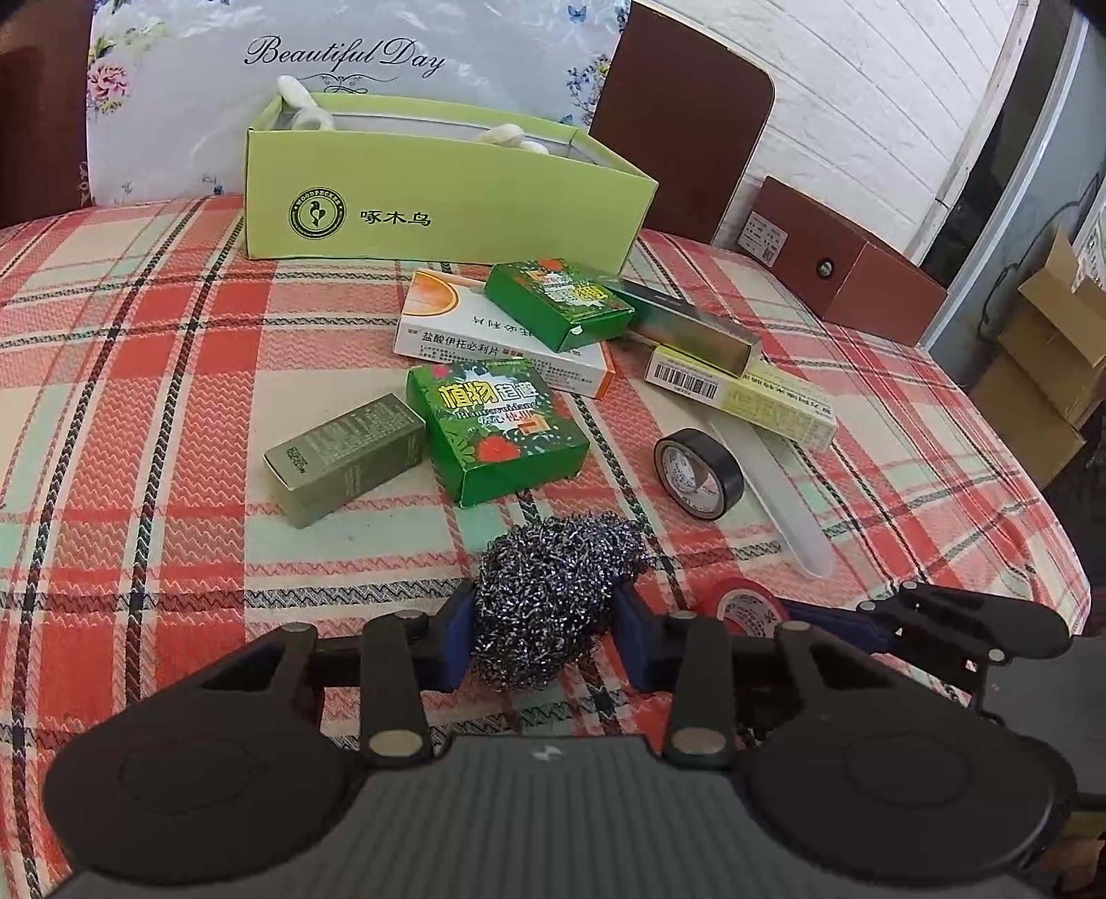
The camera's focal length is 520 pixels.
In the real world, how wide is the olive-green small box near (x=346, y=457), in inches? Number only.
1.2

